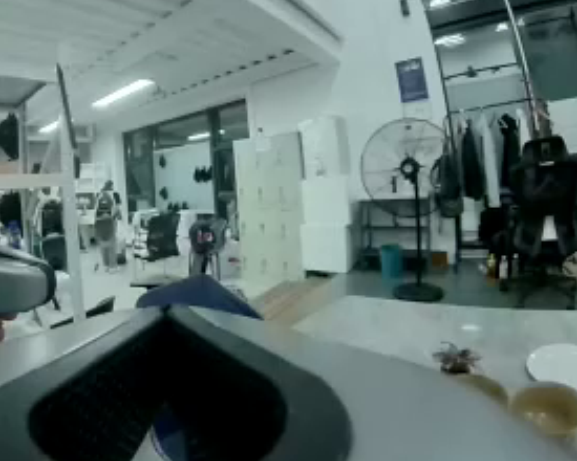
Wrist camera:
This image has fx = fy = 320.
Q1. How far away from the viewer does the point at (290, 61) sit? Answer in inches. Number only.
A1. 145.4

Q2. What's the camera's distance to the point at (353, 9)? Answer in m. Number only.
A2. 3.282

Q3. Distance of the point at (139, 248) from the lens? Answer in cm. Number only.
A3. 394.5

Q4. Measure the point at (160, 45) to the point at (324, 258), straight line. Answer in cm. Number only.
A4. 269.3

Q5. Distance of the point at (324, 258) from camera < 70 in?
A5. no

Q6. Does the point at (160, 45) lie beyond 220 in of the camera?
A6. no

